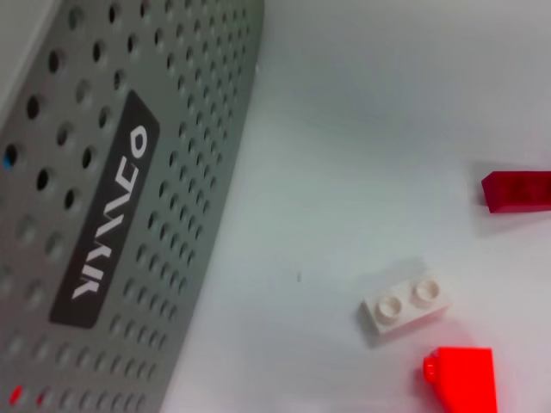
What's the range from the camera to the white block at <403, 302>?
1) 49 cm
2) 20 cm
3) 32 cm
2
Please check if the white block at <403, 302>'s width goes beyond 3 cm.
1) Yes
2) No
2
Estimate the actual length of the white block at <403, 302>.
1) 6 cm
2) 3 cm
2
